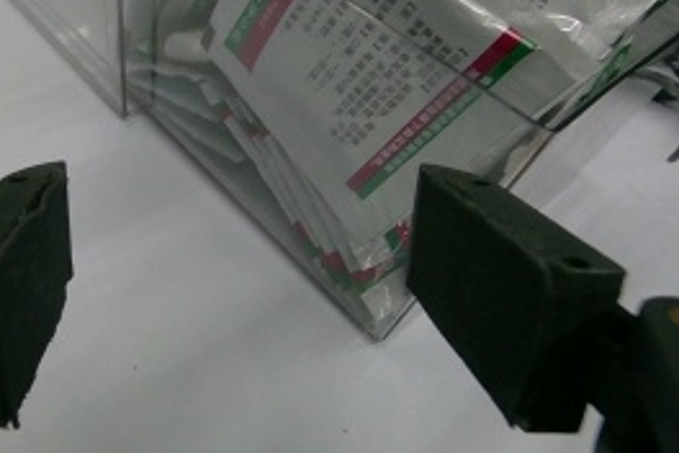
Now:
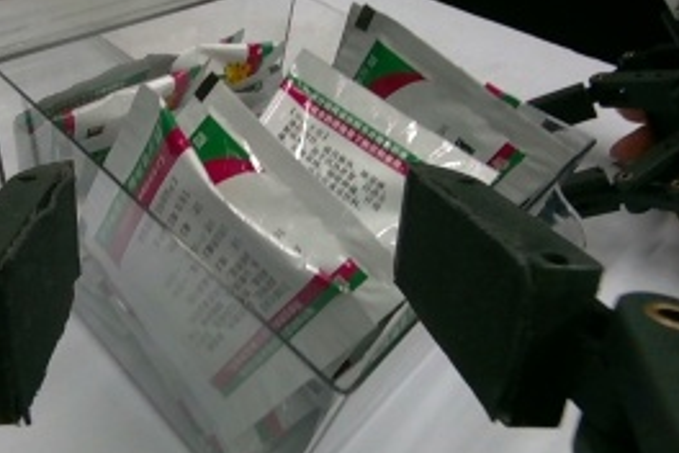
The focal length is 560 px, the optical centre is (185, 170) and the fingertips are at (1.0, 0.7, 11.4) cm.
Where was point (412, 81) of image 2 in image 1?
out of view
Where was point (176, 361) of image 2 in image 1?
[306, 168]
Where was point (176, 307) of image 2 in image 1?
[318, 101]
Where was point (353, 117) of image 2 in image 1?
out of view
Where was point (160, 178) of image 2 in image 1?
out of view
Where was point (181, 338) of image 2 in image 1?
[319, 137]
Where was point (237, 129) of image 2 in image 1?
out of view
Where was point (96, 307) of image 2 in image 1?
[206, 138]
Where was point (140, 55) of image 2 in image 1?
out of view
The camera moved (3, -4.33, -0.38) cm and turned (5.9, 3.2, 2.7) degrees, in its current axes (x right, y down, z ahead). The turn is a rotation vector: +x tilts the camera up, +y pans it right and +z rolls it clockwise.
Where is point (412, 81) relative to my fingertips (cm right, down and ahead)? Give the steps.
In image 1: out of view, so can't triangulate
Depth ≈ 19.5 cm
Right of the camera = (x - centre x) · depth / focal length = (412 - 185) · 19.5 / 560 = 7.9 cm
Down from the camera = (y - centre y) · depth / focal length = (81 - 170) · 19.5 / 560 = -3.1 cm
From the fingertips = (right, down, depth) - fingertips = (7.9, -3.1, 19.5) - (1.0, 0.7, 11.4) = (6.9, -3.8, 8.1) cm
Between the fingers? no
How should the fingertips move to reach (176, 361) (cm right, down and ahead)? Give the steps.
In image 1: (306, 168)
Lens distortion: small
Without the rotation = (306, 168) rotated by (-5.9, -3.2, -2.7) degrees = (275, 221)
Disparity in y = 221 - 361 = -140 px
Pixels from centre = 221 - 170 = 51 px
Depth = (focal length · move down - pixels from centre · move ahead) / disparity = (560 · (-4.33) - 51 · (-0.38)) / (-140) = (-2424.8 - (-19.38)) / (-140) = -2405.42 / (-140) = 17.2 cm
Right of the camera = (x - centre x) · depth / focal length = (176 - 185) · 17.2 / 560 = -0.3 cm
Down from the camera = (y - centre y) · depth / focal length = (361 - 170) · 17.2 / 560 = 5.9 cm
From the fingertips = (right, down, depth) - fingertips = (-0.3, 5.9, 17.2) - (1.0, 0.7, 11.4) = (-1.3, 5.2, 5.8) cm
Between the fingers? no
